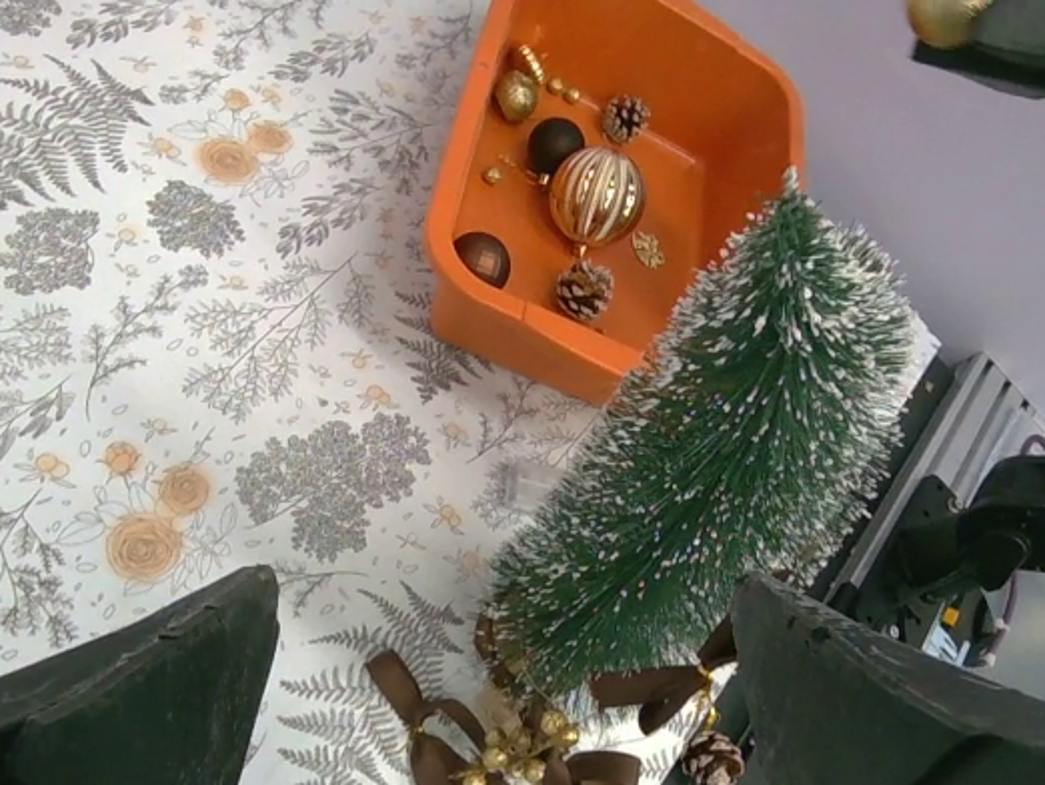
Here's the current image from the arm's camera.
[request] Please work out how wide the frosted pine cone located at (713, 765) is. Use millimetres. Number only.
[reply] 40
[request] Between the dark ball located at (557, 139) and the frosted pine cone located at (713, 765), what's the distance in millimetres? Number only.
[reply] 491
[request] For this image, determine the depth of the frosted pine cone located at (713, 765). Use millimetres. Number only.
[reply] 526
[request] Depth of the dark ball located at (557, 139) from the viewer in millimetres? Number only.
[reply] 628
